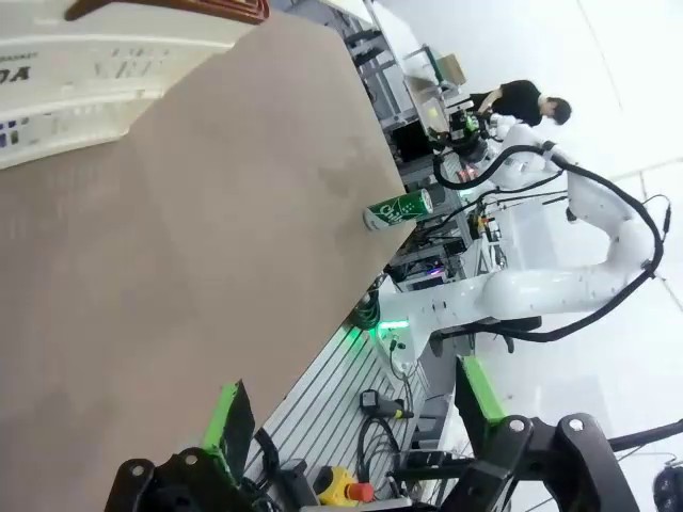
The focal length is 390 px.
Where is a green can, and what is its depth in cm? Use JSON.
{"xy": [413, 205], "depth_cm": 73.0}
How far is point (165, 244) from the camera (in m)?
0.364
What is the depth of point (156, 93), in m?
0.277
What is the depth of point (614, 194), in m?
0.724
